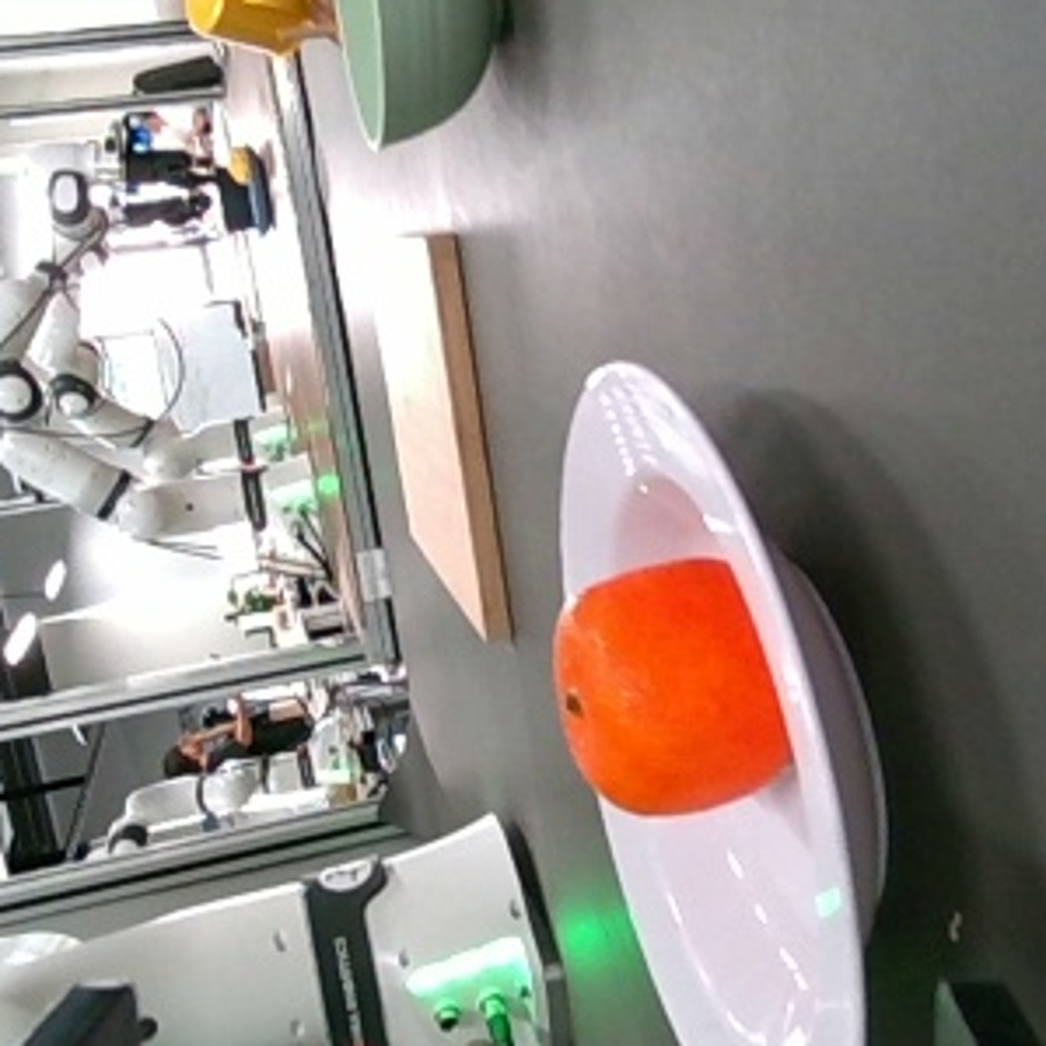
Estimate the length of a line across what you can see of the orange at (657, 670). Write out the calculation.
Actual size ≈ 6.4 cm
Edges: (624, 570), (704, 809)
Apparent size = √((704 − 624)² + (809 − 570)²) = 252 px
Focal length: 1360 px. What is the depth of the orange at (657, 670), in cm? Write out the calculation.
Distance = focal length × actual size ÷ apparent size = 1360 × 6.4 ÷ 252 = 34.5 cm
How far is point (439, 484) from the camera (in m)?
0.874
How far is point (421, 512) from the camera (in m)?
0.991
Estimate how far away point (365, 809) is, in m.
1.593
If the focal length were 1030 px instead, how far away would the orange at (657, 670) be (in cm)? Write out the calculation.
Distance = focal length × actual size ÷ apparent size = 1030 × 6.4 ÷ 252 = 26.2 cm
